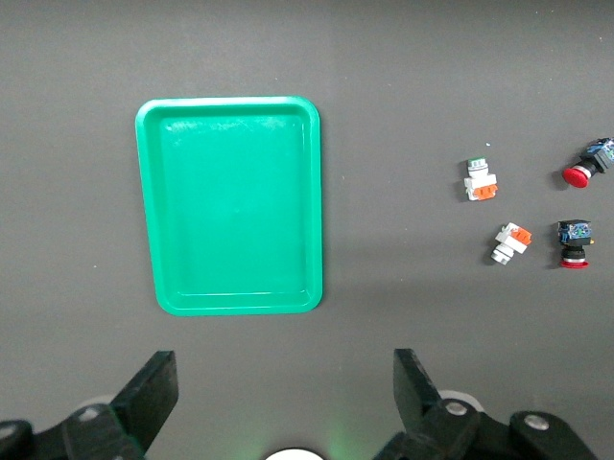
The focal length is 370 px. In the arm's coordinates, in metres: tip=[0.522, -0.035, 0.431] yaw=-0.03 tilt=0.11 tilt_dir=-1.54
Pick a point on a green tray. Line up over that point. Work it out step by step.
Green tray: pixel (230, 207)
Going straight down, the gripper lands at: (301, 219)
Error right in the image ~ -0.111 m
Error up in the image ~ 0.023 m
Image right, in the arm's axes = (cos(yaw), sin(yaw)) = (cos(-0.03), sin(-0.03)) = (1.000, -0.030)
Image up, in the arm's axes = (-sin(yaw), cos(yaw)) = (0.030, 1.000)
Move = error right * image right + error up * image up = -0.111 * (1.000, -0.030) + 0.023 * (0.030, 1.000) = (-0.110, 0.026) m
Target = tip + move = (0.522, -0.035) + (-0.110, 0.026) = (0.412, -0.009) m
Distance to move = sqrt((-0.110)**2 + 0.026**2) = 0.113 m
Lined up before the move (within 0.02 m)? 0.113 >= 0.02, so no
